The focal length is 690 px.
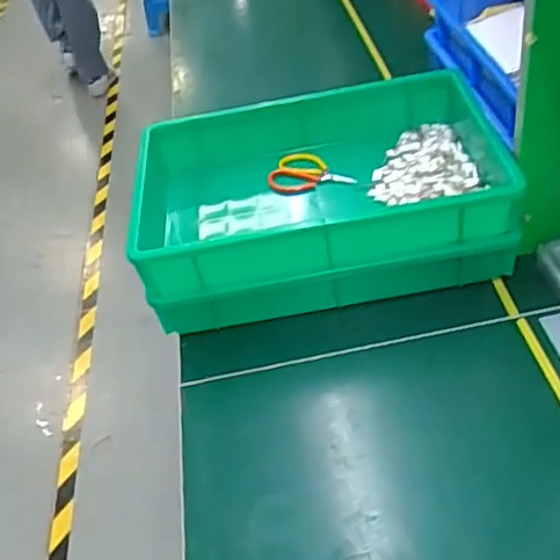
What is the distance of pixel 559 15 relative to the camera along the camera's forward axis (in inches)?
25.19

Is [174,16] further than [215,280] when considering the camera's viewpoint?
Yes

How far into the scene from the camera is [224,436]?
0.704m

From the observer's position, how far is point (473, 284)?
81.5 centimetres

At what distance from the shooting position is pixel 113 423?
177.5 centimetres

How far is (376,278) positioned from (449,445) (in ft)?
0.691

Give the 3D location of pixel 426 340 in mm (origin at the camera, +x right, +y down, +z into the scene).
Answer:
(167, 69, 781)

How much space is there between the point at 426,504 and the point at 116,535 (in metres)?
1.274

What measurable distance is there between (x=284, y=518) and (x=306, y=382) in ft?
0.560

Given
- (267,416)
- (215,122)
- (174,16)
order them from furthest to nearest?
(174,16) > (215,122) > (267,416)

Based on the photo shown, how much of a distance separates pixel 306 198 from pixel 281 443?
0.339 meters

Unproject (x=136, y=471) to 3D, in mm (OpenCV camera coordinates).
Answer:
(-369, 491, 1755)

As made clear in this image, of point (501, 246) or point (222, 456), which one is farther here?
point (501, 246)

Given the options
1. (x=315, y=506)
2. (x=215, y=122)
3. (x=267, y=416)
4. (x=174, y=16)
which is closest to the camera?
(x=315, y=506)

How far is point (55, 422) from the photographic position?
180.0cm

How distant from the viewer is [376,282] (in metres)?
0.798

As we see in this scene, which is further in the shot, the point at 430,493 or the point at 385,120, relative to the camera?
the point at 385,120

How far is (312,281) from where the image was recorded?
0.783m

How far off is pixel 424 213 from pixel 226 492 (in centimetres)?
34.7

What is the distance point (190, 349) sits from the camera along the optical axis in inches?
32.59

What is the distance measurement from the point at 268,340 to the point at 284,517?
0.234 meters

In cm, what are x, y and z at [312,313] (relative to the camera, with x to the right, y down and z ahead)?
(3.9, 4.1, 83.0)

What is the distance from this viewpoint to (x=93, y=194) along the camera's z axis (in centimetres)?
255.9
